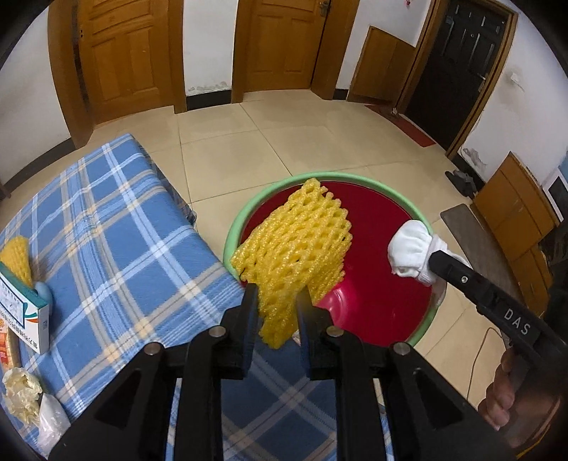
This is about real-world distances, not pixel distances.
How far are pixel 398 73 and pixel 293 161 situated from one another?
6.258 feet

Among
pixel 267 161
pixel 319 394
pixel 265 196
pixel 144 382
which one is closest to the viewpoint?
pixel 144 382

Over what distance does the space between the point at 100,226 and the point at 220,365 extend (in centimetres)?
19.8

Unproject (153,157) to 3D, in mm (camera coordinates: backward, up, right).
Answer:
(-1036, 440, -731)

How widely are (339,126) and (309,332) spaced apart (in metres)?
1.70

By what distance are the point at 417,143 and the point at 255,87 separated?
1.58 m

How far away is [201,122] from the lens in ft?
4.18

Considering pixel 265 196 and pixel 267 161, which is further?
pixel 267 161

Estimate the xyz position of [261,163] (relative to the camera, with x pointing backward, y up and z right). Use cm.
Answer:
(-109.6, 37.0, -10.2)

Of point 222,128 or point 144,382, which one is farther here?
point 222,128

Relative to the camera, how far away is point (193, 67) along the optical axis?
1.09 meters

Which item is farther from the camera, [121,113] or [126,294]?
[121,113]

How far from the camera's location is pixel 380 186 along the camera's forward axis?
0.875 ft

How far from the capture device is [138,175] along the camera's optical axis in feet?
0.68

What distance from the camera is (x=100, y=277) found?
0.451ft

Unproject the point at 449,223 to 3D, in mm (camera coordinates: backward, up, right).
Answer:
(-1069, 71, 1058)

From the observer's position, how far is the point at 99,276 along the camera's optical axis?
0.451ft

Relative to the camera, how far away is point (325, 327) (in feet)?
0.26

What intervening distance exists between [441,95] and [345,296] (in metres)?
2.52

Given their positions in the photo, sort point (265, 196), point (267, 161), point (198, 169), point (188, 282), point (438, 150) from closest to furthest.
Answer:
point (188, 282) < point (265, 196) < point (198, 169) < point (267, 161) < point (438, 150)

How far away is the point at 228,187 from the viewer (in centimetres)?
97.3

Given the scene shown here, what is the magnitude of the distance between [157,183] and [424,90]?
2788 mm

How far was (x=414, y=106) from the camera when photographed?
6.207ft
